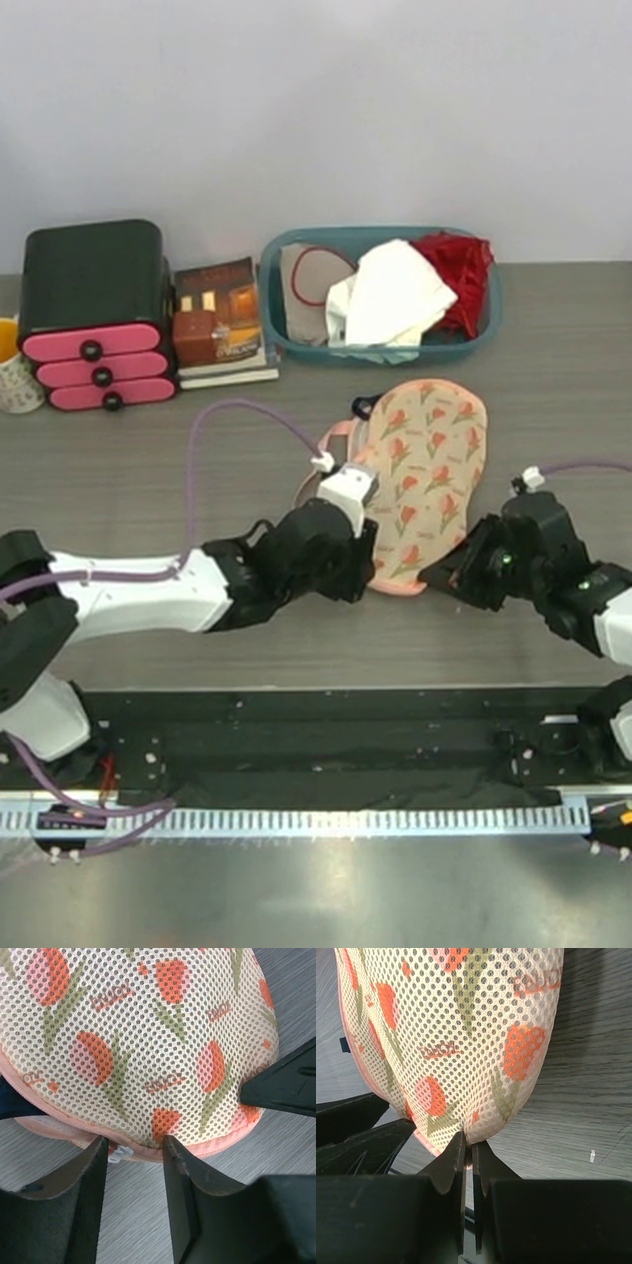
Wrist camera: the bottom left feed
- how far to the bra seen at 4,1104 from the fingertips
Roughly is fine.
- around 7 cm
